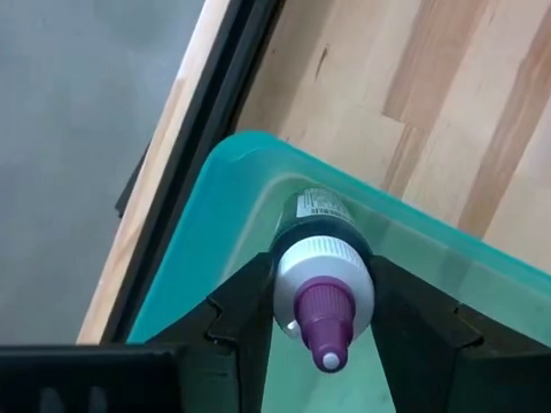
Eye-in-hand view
Is the spot at (176, 164) nearer than 30 cm to the camera or not? (yes/no) Yes.
If I'm looking through this camera, how far away is the spot at (117, 262)? About 22.4 cm.
Please tell me whether the spot at (103, 324) or the spot at (549, 287) is farther from the camera. The spot at (103, 324).
If you measured from the camera, would the spot at (310, 247) or the spot at (226, 38) be closer? The spot at (310, 247).
